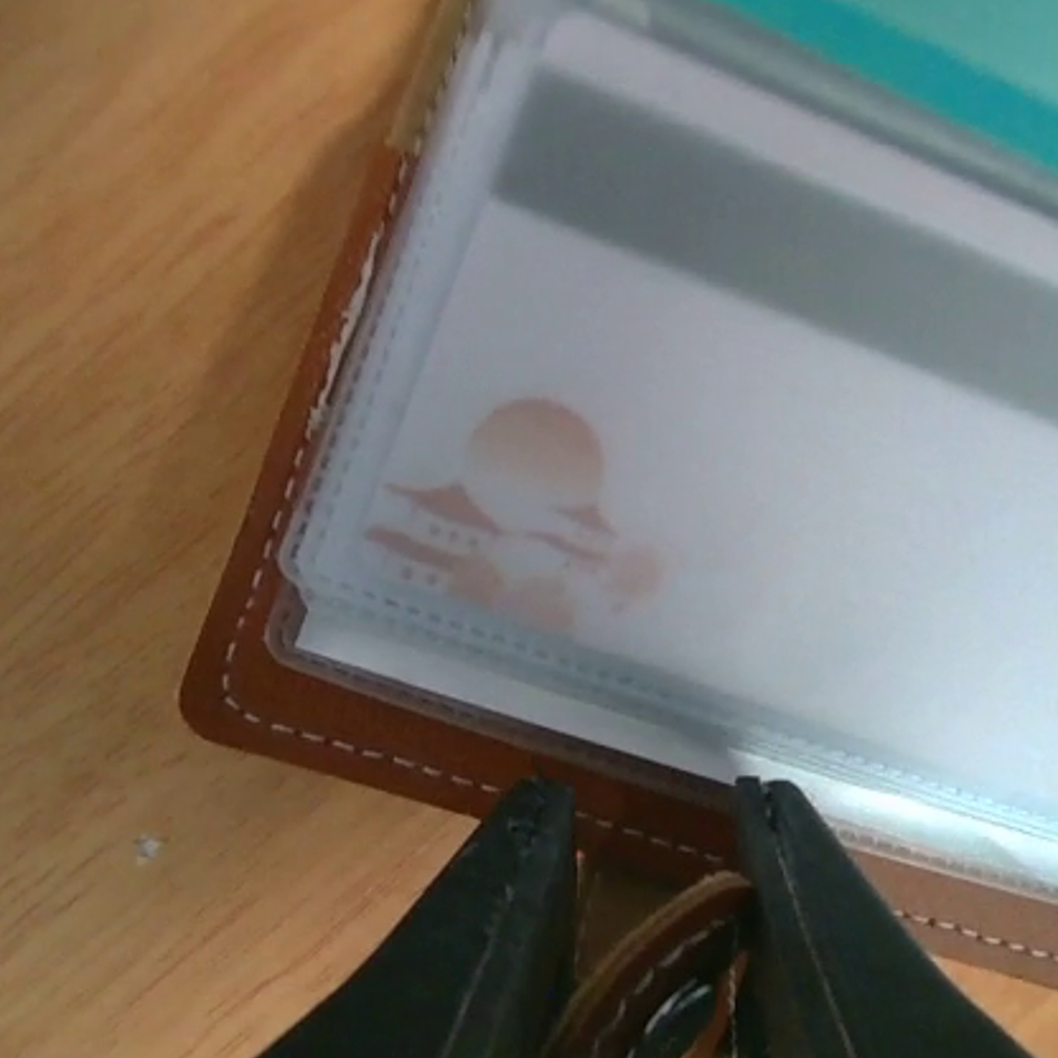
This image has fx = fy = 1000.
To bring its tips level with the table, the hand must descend 2.2 cm.
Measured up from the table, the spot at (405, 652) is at 1.6 cm.
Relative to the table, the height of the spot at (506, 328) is 1.5 cm.
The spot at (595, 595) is 1.8 cm above the table.
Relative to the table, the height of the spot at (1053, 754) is 2.0 cm.
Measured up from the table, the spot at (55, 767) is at 0.0 cm.
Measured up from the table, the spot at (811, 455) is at 1.6 cm.
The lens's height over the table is 10.7 cm.
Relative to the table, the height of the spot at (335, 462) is 1.6 cm.
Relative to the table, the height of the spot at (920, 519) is 1.7 cm.
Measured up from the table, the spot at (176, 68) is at 0.0 cm.
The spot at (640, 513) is 1.7 cm above the table.
